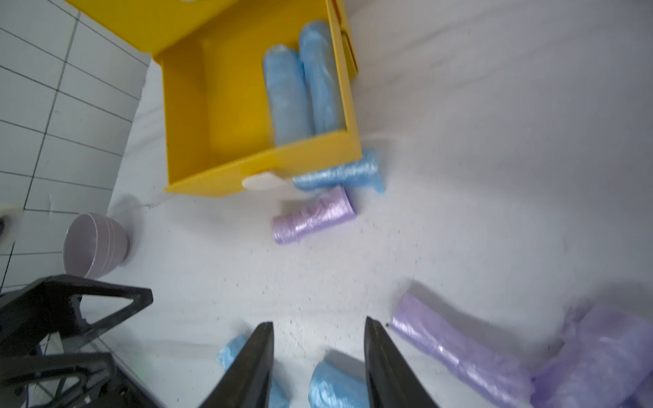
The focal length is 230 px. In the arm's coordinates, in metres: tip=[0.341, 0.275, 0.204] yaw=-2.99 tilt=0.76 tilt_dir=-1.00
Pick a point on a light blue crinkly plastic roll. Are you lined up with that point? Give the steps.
Light blue crinkly plastic roll: pixel (289, 102)
Where the gripper would land if lowered straight down: (378, 285)
Offset right in the picture ≈ -0.059 m
Offset up in the picture ≈ 0.162 m
Picture right, in the arm's axes = (cos(yaw), sin(yaw)) = (cos(-2.99), sin(-2.99)) = (-0.989, -0.151)
Picture up, in the arm's axes = (-sin(yaw), cos(yaw)) = (0.151, -0.989)
Move = offset right × picture right + offset up × picture up = -0.059 × (-0.989, -0.151) + 0.162 × (0.151, -0.989) = (0.083, -0.151) m
Target = tip + move = (0.341, 0.275) + (0.083, -0.151) = (0.424, 0.124) m
Distance to move = √(0.083² + (-0.151)²) = 0.172 m
Lined up (within 0.02 m)? 0.172 ≥ 0.02, so no
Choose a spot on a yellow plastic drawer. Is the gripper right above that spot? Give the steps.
Yellow plastic drawer: pixel (218, 123)
Where the gripper would land if lowered straight down: (378, 285)
Offset right in the picture ≈ -0.170 m
Offset up in the picture ≈ 0.178 m
Picture right, in the arm's axes = (cos(yaw), sin(yaw)) = (cos(-2.99), sin(-2.99)) = (-0.989, -0.151)
Picture up, in the arm's axes = (-sin(yaw), cos(yaw)) = (0.151, -0.989)
Move = offset right × picture right + offset up × picture up = -0.170 × (-0.989, -0.151) + 0.178 × (0.151, -0.989) = (0.195, -0.150) m
Target = tip + move = (0.341, 0.275) + (0.195, -0.150) = (0.536, 0.125) m
Distance to move = √(0.195² + (-0.150)²) = 0.246 m
Lined up (within 0.02 m)? 0.246 ≥ 0.02, so no
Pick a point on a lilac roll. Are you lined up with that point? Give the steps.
Lilac roll: pixel (330, 211)
Where the gripper would land if lowered straight down: (378, 285)
Offset right in the picture ≈ -0.047 m
Offset up in the picture ≈ 0.078 m
Picture right, in the arm's axes = (cos(yaw), sin(yaw)) = (cos(-2.99), sin(-2.99)) = (-0.989, -0.151)
Picture up, in the arm's axes = (-sin(yaw), cos(yaw)) = (0.151, -0.989)
Move = offset right × picture right + offset up × picture up = -0.047 × (-0.989, -0.151) + 0.078 × (0.151, -0.989) = (0.058, -0.070) m
Target = tip + move = (0.341, 0.275) + (0.058, -0.070) = (0.399, 0.205) m
Distance to move = √(0.058² + (-0.070)²) = 0.091 m
Lined up (within 0.02 m)? 0.091 ≥ 0.02, so no
